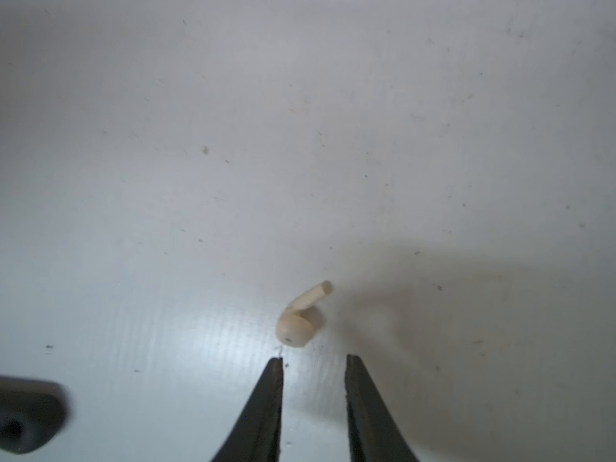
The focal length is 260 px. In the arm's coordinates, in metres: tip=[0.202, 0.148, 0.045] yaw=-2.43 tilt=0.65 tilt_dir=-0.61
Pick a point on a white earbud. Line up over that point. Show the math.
White earbud: at (296, 331)
Going straight down, the gripper lands at: (325, 344)
Offset right in the image ≈ -0.014 m
Offset up in the image ≈ 0.005 m
Image right, in the arm's axes = (cos(yaw), sin(yaw)) = (cos(-2.43), sin(-2.43)) = (-0.757, -0.653)
Image up, in the arm's axes = (-sin(yaw), cos(yaw)) = (0.653, -0.757)
Move = offset right × image right + offset up × image up = -0.014 × (-0.757, -0.653) + 0.005 × (0.653, -0.757) = (0.014, 0.005) m
Target = tip + move = (0.202, 0.148) + (0.014, 0.005) = (0.216, 0.153) m
Distance to move = √(0.014² + 0.005²) = 0.015 m
Lined up before moving (within 0.02 m)? 0.015 < 0.02, so yes
